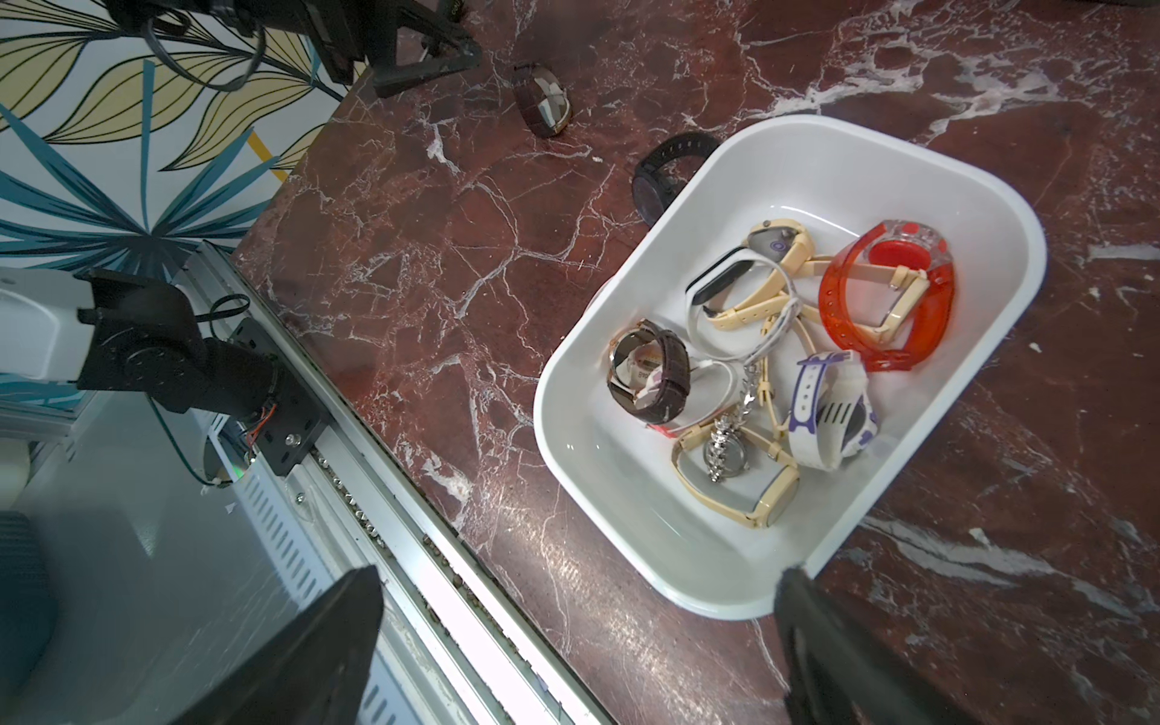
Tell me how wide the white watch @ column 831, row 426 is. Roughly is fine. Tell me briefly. About 0.05 meters.
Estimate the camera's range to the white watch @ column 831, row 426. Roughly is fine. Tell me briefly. 0.22 meters or so.
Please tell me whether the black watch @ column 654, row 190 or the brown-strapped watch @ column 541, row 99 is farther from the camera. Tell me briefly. Probably the brown-strapped watch.
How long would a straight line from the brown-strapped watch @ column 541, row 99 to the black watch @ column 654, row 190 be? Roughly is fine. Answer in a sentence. I'd say 0.15 meters.
